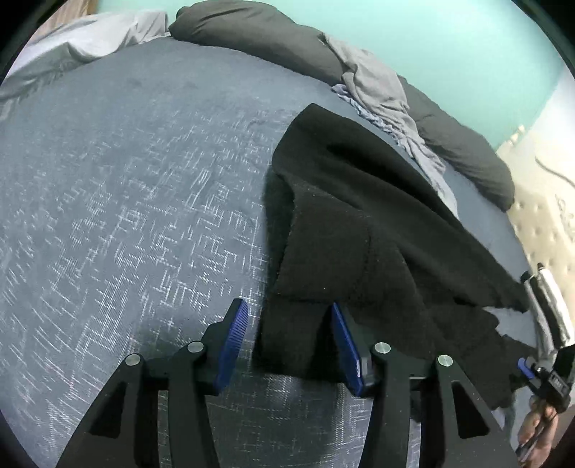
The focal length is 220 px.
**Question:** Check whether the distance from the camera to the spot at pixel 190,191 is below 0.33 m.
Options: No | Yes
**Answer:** Yes

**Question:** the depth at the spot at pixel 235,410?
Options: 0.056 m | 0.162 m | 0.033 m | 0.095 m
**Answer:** 0.095 m

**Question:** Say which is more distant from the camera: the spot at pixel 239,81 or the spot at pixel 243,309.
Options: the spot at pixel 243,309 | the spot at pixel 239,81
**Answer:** the spot at pixel 239,81

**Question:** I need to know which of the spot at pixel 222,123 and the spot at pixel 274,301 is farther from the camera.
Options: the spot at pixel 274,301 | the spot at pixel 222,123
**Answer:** the spot at pixel 222,123

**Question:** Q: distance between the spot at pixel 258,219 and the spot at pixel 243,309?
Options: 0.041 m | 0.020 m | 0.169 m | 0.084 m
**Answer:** 0.084 m

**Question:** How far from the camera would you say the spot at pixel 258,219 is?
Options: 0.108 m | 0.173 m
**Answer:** 0.173 m

